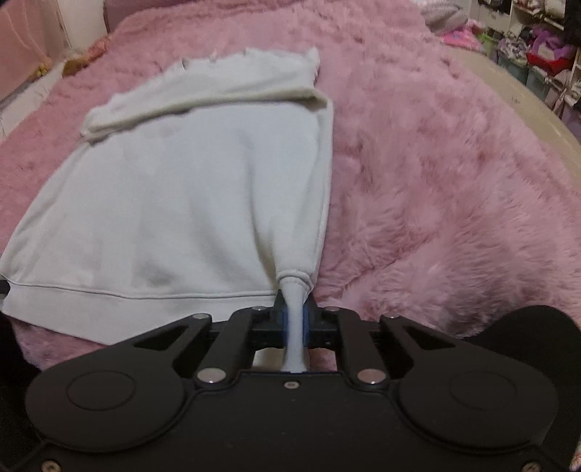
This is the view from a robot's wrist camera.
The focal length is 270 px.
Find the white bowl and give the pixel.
Not found.
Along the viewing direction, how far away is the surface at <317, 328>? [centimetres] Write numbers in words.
Ten centimetres.
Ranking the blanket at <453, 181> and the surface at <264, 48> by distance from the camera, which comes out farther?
The surface at <264, 48>.
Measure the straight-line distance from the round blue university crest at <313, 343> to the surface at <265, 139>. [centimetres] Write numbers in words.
No round blue university crest visible.
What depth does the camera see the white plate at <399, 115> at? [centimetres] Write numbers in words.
Not in this picture.
